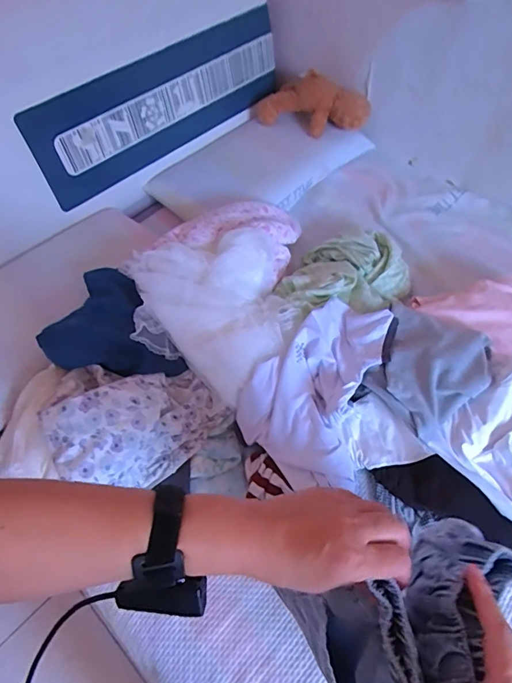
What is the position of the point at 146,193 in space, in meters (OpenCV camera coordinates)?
(-0.386, -0.521, 1.520)

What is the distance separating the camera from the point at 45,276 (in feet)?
4.489

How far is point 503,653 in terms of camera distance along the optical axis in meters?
0.285

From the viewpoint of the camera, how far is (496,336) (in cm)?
102.5

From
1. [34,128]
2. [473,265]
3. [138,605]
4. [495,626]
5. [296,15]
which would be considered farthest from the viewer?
[296,15]

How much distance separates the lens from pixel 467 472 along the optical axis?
847mm

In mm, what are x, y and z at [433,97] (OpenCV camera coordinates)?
(558, -767, 1357)

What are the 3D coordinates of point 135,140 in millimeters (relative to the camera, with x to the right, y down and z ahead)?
(-388, -645, 1390)

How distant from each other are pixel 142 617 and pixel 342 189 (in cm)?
136.9

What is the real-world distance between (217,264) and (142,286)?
0.192 meters

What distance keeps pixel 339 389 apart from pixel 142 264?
0.558m

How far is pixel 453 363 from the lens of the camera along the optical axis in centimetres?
90.7

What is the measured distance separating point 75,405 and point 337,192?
44.74 inches

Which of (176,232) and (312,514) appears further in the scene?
(176,232)

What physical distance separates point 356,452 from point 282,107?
48.39 inches

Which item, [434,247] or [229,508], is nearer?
[229,508]

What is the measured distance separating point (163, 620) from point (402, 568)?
25.96 inches

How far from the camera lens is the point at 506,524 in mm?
797

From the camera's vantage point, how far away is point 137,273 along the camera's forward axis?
3.326 ft

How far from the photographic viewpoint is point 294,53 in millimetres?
1613

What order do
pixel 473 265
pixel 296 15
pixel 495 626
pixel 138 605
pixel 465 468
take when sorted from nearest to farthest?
pixel 495 626 < pixel 138 605 < pixel 465 468 < pixel 473 265 < pixel 296 15

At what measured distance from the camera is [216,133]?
1.610 meters
